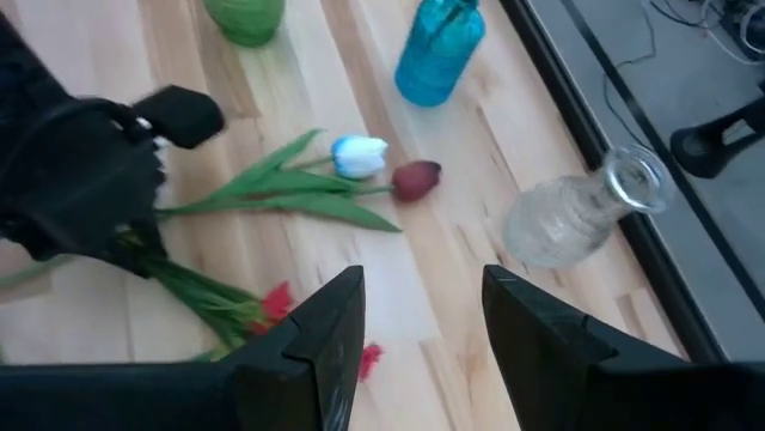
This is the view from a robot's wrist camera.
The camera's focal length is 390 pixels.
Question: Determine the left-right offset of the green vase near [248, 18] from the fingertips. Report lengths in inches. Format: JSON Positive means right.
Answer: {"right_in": -5.3}

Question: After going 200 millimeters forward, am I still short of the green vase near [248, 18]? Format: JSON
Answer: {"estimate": true}

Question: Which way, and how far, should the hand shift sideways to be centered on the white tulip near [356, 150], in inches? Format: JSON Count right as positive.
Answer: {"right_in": -1.5}

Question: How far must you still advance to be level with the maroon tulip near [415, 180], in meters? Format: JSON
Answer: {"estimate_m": 0.229}

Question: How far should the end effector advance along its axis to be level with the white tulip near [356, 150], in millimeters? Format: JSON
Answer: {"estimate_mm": 225}

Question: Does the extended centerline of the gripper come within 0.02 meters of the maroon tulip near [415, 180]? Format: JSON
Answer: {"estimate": false}

